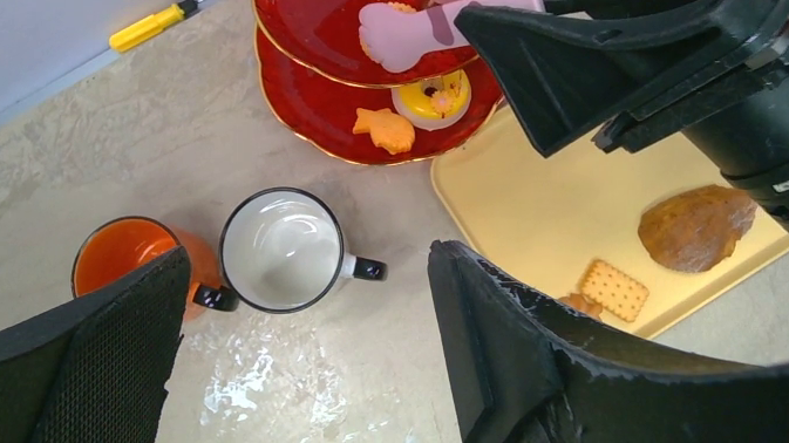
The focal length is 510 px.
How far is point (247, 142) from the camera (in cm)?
47.7
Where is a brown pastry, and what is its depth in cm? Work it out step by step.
Position in the image: (693, 226)
Edge pixels: (680, 195), (722, 260)
Size in pixels = √((722 - 680)² + (260 - 195)²) = 77 px
True size ≈ 5.9 cm
Distance from the camera = focal length × true size / size in pixels = 510 × 5.9 / 77 = 39.1 cm
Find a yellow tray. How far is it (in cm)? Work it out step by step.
Position in the image: (545, 213)
Edge pixels: (495, 116), (701, 306)
Size in pixels = √((701 - 495)² + (306 - 116)²) = 280 px
True size ≈ 22.7 cm
Distance from the camera = focal length × true size / size in pixels = 510 × 22.7 / 280 = 41.3 cm
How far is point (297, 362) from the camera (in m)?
0.425
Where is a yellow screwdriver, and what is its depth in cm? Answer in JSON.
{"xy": [144, 29], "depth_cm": 51.7}
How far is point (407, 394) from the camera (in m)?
0.411
